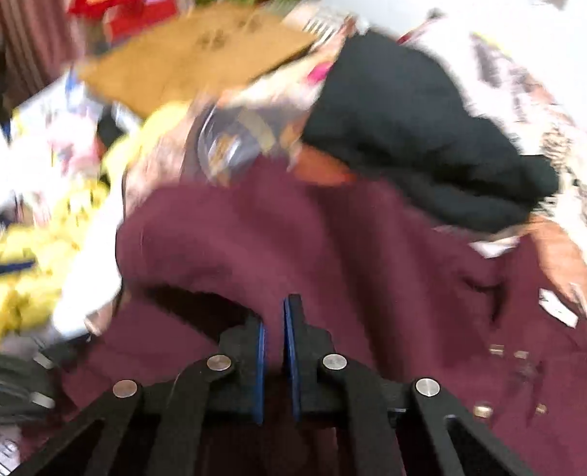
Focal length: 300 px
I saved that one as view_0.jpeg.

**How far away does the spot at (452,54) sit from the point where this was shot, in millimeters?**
420 millimeters.

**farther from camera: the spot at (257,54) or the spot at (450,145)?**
The spot at (257,54).

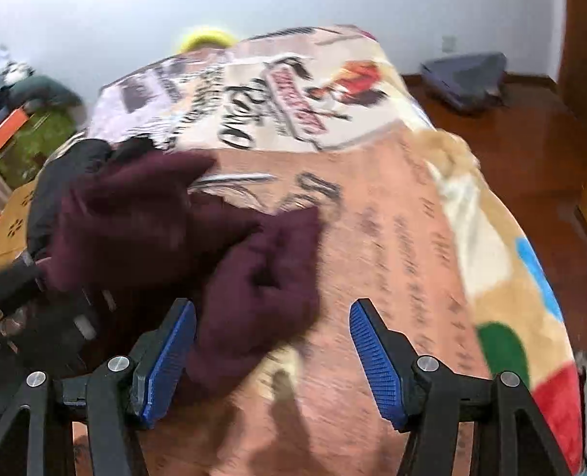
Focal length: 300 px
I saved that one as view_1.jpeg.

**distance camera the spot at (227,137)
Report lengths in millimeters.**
424 millimeters.

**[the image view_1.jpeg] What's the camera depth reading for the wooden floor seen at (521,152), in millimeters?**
988 millimeters.

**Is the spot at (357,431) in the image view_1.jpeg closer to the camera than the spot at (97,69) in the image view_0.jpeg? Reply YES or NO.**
YES.

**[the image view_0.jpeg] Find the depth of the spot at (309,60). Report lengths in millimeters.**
504 millimeters.

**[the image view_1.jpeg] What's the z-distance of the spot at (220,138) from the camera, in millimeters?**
423 millimeters.

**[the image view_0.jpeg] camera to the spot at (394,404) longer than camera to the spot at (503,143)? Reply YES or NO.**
NO.

